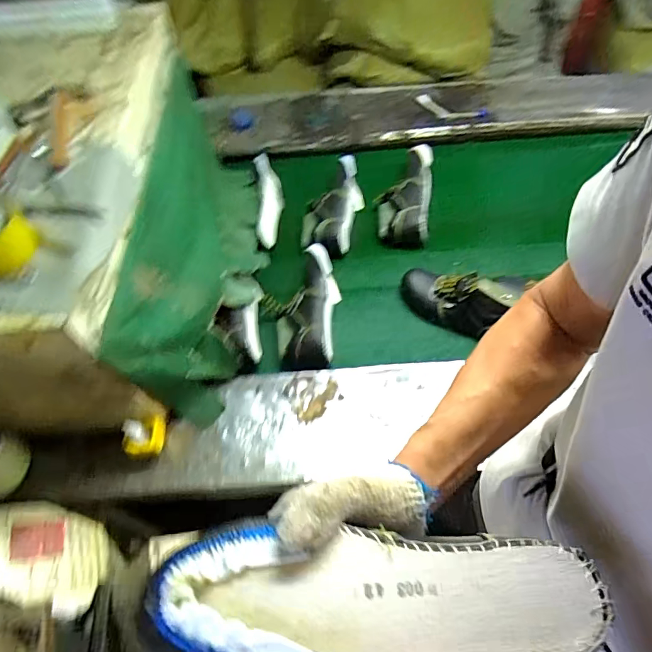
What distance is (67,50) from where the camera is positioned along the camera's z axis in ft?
3.526

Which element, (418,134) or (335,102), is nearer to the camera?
(418,134)

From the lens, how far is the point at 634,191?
281 mm

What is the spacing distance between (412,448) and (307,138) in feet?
3.895

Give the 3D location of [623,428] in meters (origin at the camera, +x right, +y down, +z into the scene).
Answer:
(0.187, 0.066, 0.269)

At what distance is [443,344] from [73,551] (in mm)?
828

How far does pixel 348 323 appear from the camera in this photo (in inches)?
42.03

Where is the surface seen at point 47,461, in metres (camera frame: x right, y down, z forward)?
(-0.534, 0.267, 0.854)

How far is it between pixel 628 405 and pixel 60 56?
1238 millimetres

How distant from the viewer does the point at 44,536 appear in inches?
30.28

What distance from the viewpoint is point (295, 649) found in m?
0.210

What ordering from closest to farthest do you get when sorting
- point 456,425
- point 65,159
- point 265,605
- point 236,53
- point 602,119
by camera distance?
point 265,605, point 456,425, point 65,159, point 602,119, point 236,53

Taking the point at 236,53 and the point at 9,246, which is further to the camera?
the point at 236,53

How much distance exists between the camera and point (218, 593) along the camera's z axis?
0.231 m

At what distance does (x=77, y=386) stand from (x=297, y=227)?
0.695 meters

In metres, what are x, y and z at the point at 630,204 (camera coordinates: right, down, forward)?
(0.189, -0.073, 0.284)

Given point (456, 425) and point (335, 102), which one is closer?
point (456, 425)

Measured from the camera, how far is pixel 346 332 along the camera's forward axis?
41.35 inches

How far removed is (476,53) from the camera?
2.166 meters

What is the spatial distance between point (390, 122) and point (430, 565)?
4.585ft

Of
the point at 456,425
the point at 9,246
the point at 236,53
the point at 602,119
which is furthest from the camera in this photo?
the point at 236,53

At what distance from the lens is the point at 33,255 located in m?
0.672

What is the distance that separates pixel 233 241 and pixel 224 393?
0.379 meters
